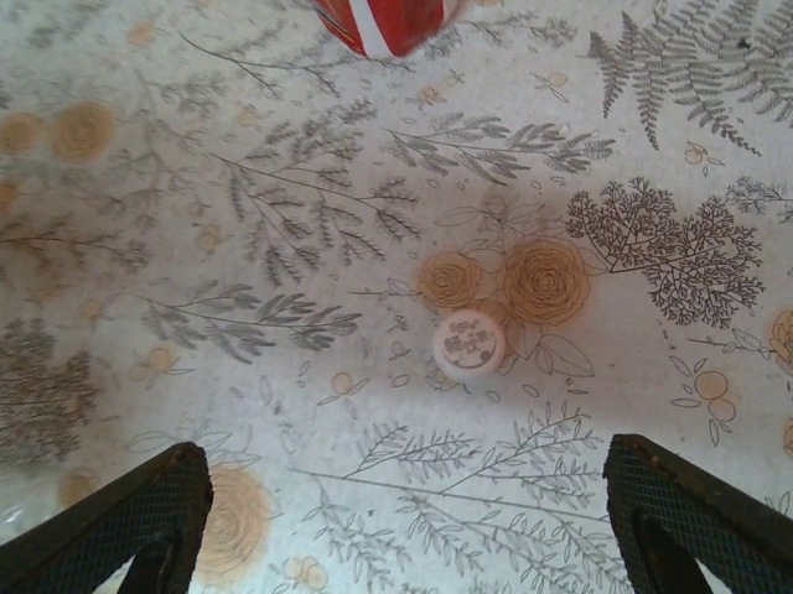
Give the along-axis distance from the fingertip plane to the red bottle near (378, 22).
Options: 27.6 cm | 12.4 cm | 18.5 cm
18.5 cm
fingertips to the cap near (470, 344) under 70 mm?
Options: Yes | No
No
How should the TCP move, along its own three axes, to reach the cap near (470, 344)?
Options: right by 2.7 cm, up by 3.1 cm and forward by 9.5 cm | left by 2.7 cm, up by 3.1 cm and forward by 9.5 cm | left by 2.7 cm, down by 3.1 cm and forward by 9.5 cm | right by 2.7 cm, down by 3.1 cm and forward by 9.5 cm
right by 2.7 cm, down by 3.1 cm and forward by 9.5 cm
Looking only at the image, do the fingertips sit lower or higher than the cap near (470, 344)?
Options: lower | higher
lower
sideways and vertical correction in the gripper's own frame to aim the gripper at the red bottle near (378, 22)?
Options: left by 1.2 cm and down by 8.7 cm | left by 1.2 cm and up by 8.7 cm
left by 1.2 cm and up by 8.7 cm
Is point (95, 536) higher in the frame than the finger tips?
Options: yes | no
no
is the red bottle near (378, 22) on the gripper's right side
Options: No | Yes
No
